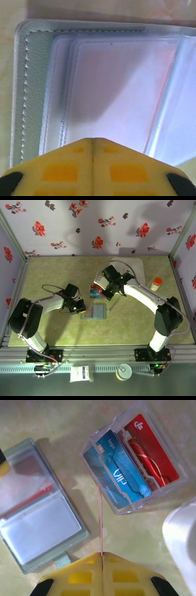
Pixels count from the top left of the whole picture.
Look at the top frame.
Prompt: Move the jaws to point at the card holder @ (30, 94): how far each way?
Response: 0.022m left, then 0.024m up

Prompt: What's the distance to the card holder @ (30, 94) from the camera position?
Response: about 0.081m

